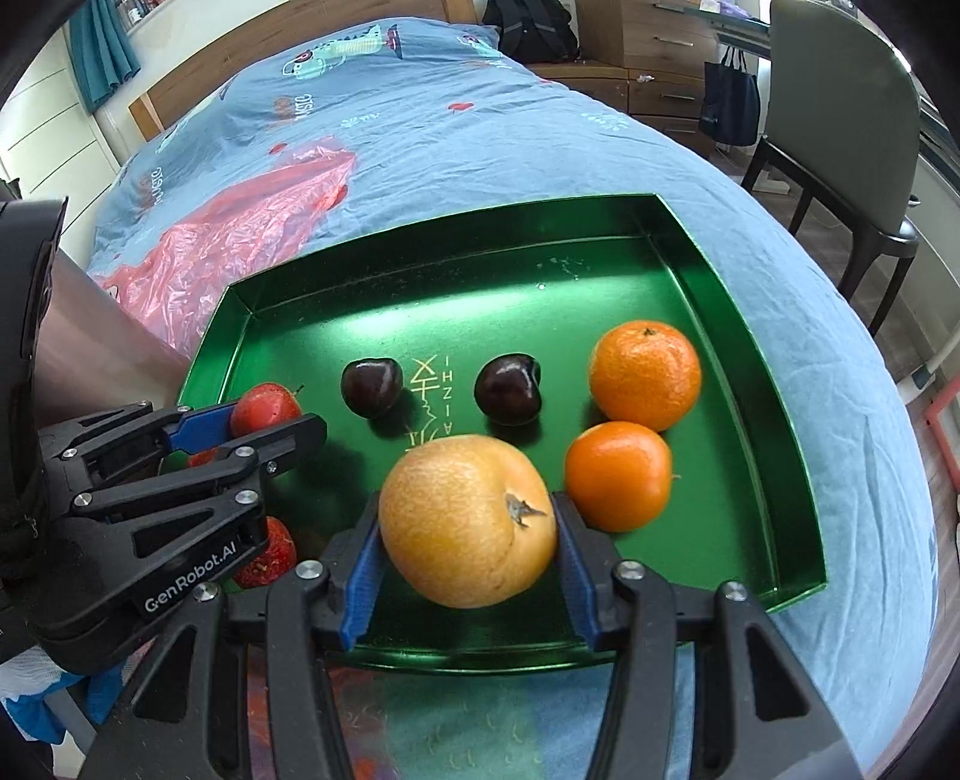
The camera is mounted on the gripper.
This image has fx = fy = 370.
If this photo were rotated a quarter turn anticlockwise, which part would the crumpled red plastic bag at (240,234) end up in, top or bottom?
Bottom

Tapping the crumpled red plastic bag at (240,234) on its left edge sends it which way, away from the centre or toward the centre of the image?
Toward the centre

